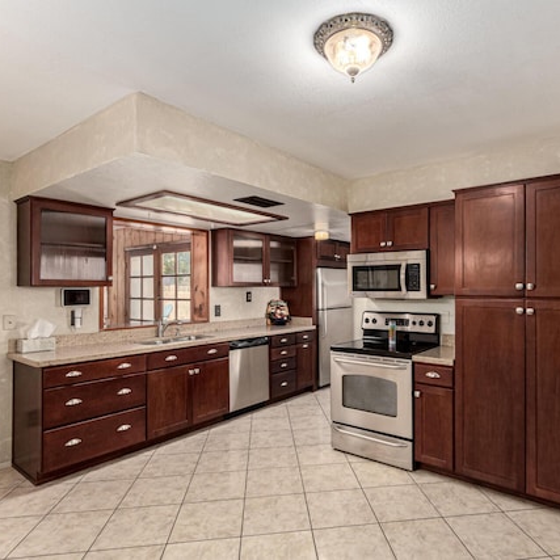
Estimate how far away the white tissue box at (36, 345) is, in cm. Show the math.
Edge pixels: (15, 346), (56, 344)
Physical size ~ 32.6 cm
Size in pixels = sqrt((56 - 15)**2 + (346 - 344)**2) = 41 px
Focal length ~ 400 px
Distance from the camera = focal length * physical size / size in pixels = 400 * 32.6 / 41 = 318.0 cm
